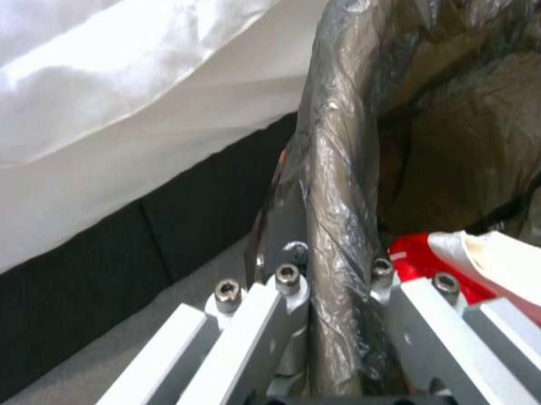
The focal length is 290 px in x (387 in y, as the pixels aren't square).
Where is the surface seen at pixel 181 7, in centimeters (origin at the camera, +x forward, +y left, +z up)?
(19.1, 5.8, 9.5)

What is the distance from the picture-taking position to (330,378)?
0.084 meters

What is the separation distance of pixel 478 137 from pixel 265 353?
0.178m

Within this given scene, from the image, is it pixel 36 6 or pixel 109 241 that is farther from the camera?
pixel 109 241

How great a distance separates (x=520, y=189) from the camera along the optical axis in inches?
7.26

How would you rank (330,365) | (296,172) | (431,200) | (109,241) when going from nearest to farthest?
(330,365), (296,172), (431,200), (109,241)

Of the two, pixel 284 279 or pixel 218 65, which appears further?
pixel 218 65

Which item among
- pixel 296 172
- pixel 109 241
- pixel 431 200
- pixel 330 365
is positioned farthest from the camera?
pixel 109 241

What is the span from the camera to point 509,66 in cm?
15.5

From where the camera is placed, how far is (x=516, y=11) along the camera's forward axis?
0.136 metres

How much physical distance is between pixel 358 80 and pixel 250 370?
85 mm

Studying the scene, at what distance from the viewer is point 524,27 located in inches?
5.55

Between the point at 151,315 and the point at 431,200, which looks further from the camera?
the point at 151,315

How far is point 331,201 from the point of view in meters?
0.097

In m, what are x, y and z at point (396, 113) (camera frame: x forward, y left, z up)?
(0.167, -0.072, 0.039)

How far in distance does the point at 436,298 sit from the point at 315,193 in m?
0.043

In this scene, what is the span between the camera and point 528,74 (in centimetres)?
15.4

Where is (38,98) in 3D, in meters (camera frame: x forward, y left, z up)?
(0.169, 0.133, 0.045)

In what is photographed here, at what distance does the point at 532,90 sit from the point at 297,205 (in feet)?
0.472

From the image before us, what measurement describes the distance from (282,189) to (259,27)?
13.3 cm

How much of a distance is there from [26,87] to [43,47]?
2.0 centimetres

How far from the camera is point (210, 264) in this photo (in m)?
0.446

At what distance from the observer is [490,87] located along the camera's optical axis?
163 mm
